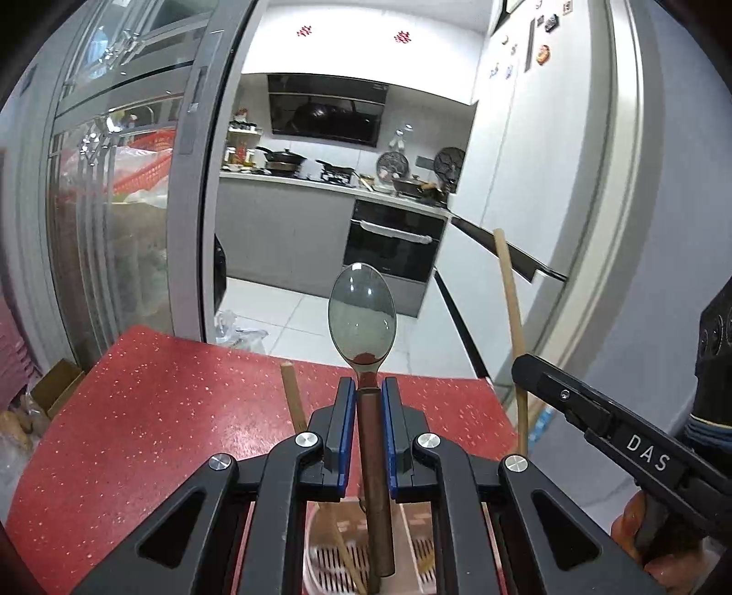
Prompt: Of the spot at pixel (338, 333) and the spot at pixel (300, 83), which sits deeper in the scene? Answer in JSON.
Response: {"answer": "spot at pixel (300, 83)"}

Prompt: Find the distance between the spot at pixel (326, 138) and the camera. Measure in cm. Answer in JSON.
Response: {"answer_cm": 190.0}

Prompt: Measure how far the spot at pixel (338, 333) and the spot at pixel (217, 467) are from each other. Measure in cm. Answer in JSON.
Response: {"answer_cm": 7.9}

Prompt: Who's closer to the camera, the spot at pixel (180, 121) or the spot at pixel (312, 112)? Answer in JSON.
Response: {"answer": "spot at pixel (180, 121)"}

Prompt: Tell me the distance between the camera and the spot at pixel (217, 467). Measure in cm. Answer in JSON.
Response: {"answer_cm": 6.3}

